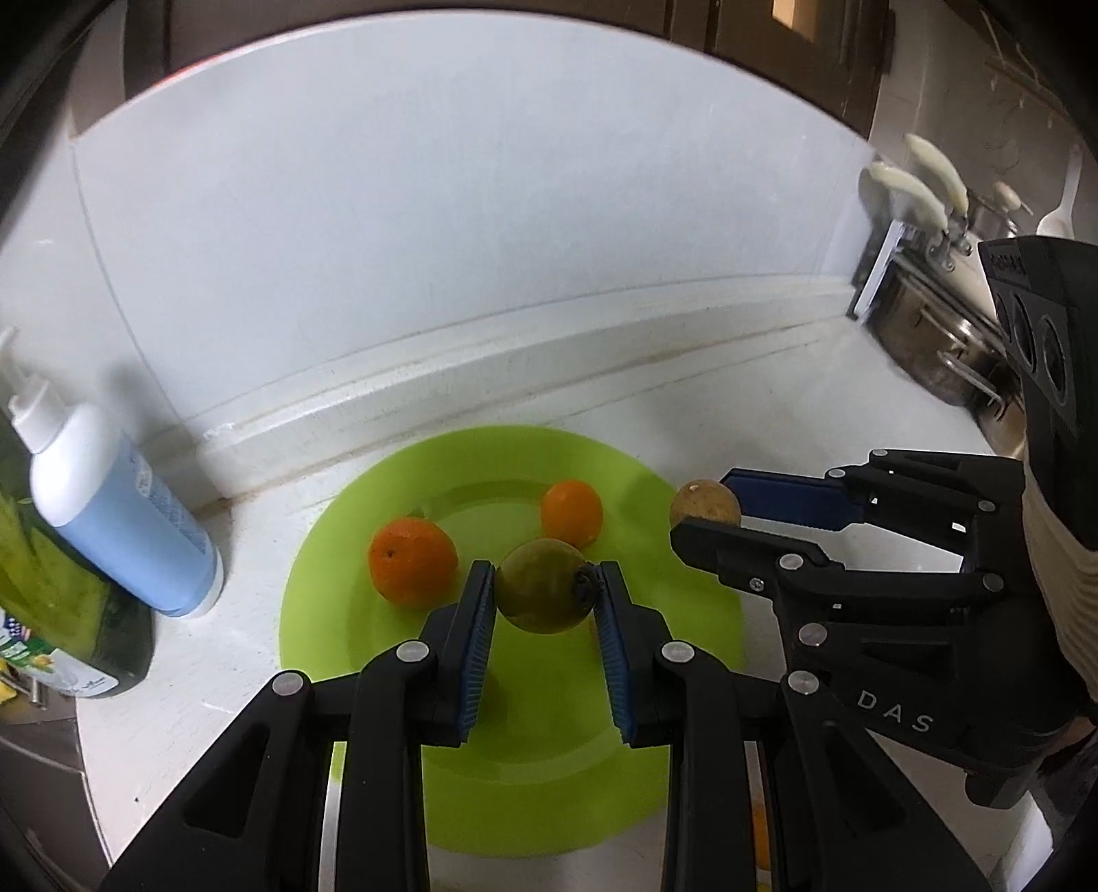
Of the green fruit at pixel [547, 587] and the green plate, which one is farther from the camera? the green plate
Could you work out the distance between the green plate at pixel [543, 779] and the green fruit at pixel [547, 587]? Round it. approx. 11 cm
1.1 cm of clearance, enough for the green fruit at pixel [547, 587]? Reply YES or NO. NO
